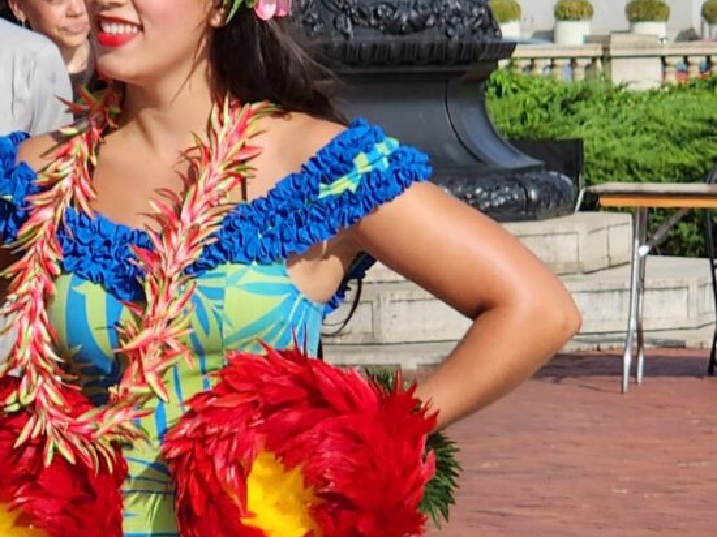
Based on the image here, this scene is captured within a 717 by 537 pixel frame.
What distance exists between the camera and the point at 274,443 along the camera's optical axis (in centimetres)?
358

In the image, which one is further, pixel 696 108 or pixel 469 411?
pixel 696 108

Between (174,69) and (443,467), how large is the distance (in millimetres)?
679

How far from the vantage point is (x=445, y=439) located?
3787 millimetres

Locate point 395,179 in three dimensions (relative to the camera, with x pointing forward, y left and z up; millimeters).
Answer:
(3741, -51, 122)

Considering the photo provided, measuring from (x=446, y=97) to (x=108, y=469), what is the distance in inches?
474

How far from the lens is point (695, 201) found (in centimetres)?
1344

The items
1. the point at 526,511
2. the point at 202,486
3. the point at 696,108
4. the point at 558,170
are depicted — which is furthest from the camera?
the point at 696,108

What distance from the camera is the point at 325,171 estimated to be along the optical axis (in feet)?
12.3

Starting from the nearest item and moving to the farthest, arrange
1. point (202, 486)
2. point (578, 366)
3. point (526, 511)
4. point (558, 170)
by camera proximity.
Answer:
1. point (202, 486)
2. point (526, 511)
3. point (578, 366)
4. point (558, 170)

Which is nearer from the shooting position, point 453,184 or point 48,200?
point 48,200

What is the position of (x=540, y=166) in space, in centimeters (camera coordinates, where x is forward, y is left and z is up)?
(1615, -107, 60)

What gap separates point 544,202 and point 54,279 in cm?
1228

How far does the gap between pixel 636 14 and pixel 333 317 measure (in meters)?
40.2

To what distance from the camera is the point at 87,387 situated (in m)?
3.82

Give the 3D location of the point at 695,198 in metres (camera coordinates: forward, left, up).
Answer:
(13.45, -1.65, 0.34)

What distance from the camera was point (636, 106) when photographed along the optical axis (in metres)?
21.7

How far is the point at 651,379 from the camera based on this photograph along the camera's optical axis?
14347 millimetres

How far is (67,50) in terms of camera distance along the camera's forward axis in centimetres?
671

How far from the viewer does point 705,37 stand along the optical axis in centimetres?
5434

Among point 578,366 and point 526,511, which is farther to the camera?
point 578,366

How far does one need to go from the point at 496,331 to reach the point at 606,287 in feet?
39.7

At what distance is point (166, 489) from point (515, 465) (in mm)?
7897
